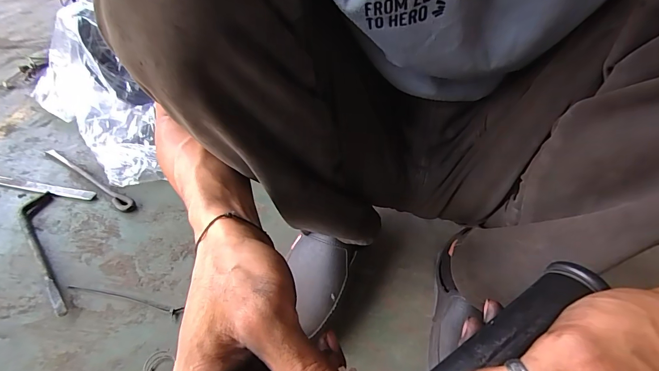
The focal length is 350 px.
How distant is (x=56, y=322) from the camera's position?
0.43 m

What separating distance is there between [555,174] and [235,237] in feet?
0.70

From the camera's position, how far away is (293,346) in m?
0.15

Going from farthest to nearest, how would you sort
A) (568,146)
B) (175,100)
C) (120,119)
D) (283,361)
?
(120,119) → (568,146) → (175,100) → (283,361)

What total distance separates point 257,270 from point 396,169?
0.28 meters

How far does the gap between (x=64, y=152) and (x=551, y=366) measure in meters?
0.87

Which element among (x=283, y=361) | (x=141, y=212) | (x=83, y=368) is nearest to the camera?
(x=283, y=361)

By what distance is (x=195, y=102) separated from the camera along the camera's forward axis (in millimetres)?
196

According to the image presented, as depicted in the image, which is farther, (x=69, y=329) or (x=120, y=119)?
(x=120, y=119)

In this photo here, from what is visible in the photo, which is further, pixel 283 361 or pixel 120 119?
pixel 120 119

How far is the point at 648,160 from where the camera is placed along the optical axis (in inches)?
7.51

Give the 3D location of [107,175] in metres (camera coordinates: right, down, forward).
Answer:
(-0.413, -0.018, 0.630)

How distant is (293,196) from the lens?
0.30 metres

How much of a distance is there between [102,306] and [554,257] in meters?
0.52

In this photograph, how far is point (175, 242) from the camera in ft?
1.79

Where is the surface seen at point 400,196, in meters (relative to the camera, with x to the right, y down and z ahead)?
(0.089, 0.014, 0.446)

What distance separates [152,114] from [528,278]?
28.23 inches

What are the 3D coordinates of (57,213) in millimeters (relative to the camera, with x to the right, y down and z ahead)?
(-472, 49, 581)

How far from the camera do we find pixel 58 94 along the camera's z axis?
0.81 metres

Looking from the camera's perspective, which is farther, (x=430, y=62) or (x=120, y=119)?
(x=120, y=119)

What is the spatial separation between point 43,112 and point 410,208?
0.91 metres

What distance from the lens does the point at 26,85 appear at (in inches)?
36.68

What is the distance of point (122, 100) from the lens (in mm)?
734
